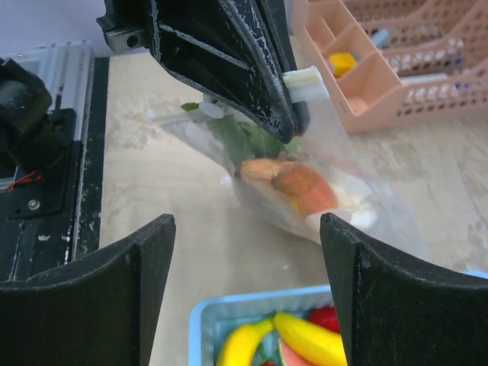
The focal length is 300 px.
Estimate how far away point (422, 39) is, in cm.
56.6
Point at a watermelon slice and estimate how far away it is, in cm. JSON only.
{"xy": [285, 351], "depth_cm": 30.5}
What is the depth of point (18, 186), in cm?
42.0
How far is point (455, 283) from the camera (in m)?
0.061
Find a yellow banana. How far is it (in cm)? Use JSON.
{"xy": [241, 345], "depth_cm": 29.7}
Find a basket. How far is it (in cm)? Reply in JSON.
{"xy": [438, 45], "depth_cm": 48.1}
